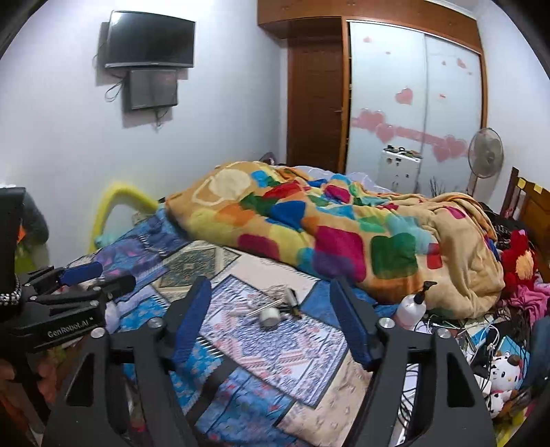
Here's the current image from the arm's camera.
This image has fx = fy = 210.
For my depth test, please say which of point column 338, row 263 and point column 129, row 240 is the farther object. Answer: point column 129, row 240
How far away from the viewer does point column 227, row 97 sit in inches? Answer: 68.0
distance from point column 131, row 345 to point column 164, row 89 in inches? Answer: 60.4
